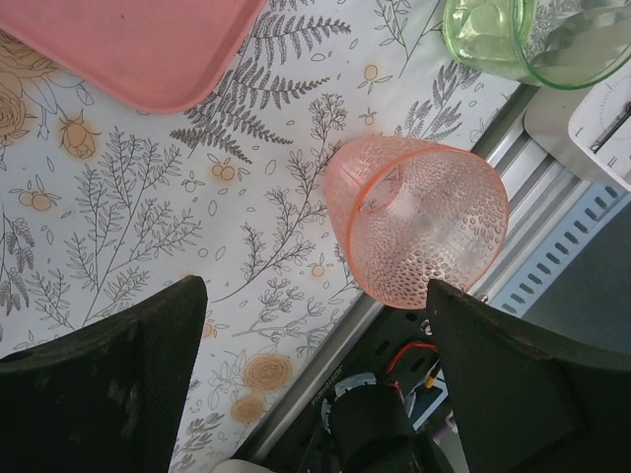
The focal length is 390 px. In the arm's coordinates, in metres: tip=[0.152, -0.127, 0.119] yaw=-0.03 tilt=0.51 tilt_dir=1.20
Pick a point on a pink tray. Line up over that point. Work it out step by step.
Pink tray: at (159, 53)
Where the gripper would land: (284, 200)
Offset right in the image ≈ -0.065 m
Offset up in the image ≈ 0.087 m
Image right, in the arm's axes = (cos(yaw), sin(yaw)) = (cos(-0.03), sin(-0.03)) = (1.000, -0.030)
Image up, in the arm's axes = (-sin(yaw), cos(yaw)) = (0.030, 1.000)
Move = offset right × image right + offset up × image up = -0.065 × (1.000, -0.030) + 0.087 × (0.030, 1.000) = (-0.062, 0.089) m
Goal = tip + move = (0.152, -0.127) + (-0.062, 0.089) = (0.090, -0.038) m
Distance to move = √((-0.062)² + 0.089²) = 0.108 m
Lined up before the move (within 0.02 m)? 0.108 ≥ 0.02, so no
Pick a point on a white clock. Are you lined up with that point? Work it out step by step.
White clock: at (582, 127)
Where the gripper would land: (284, 200)
Offset right in the image ≈ 0.187 m
Offset up in the image ≈ 0.045 m
Image right, in the arm's axes = (cos(yaw), sin(yaw)) = (cos(-0.03), sin(-0.03)) = (1.000, -0.030)
Image up, in the arm's axes = (-sin(yaw), cos(yaw)) = (0.030, 1.000)
Move = offset right × image right + offset up × image up = 0.187 × (1.000, -0.030) + 0.045 × (0.030, 1.000) = (0.188, 0.039) m
Goal = tip + move = (0.152, -0.127) + (0.188, 0.039) = (0.340, -0.088) m
Distance to move = √(0.188² + 0.039²) = 0.192 m
Lined up (within 0.02 m)? 0.192 ≥ 0.02, so no
